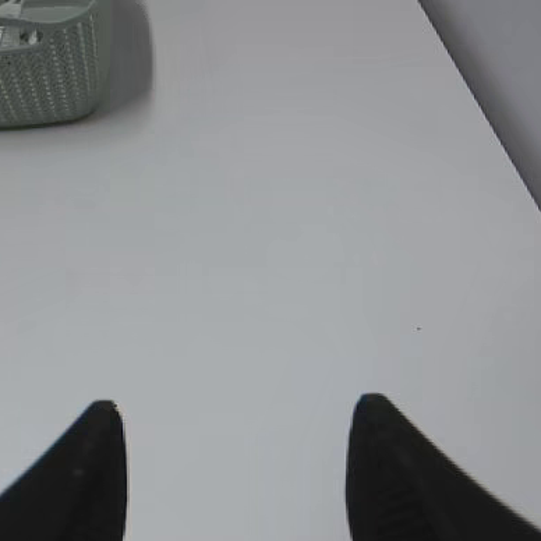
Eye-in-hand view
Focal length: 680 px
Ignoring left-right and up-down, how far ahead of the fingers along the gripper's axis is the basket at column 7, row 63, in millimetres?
406mm
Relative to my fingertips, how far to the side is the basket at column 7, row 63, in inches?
Left: 6.0in
